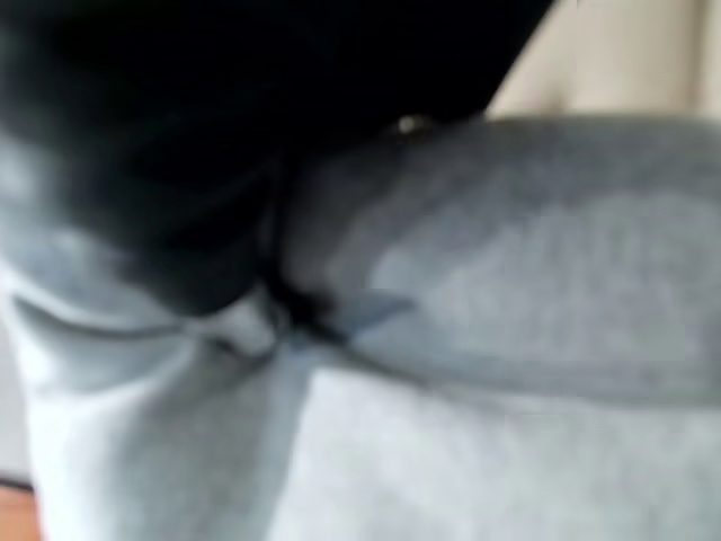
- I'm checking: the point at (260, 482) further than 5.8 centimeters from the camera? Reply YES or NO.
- YES.
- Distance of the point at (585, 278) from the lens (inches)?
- Somewhere near 3.4 inches.
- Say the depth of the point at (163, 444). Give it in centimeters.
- I'd estimate 8.3 centimeters.
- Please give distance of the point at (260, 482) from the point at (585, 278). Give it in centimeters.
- approx 9.3 centimeters
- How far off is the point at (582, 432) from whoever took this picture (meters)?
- About 0.076 meters.
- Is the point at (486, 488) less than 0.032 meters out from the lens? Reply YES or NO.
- NO.
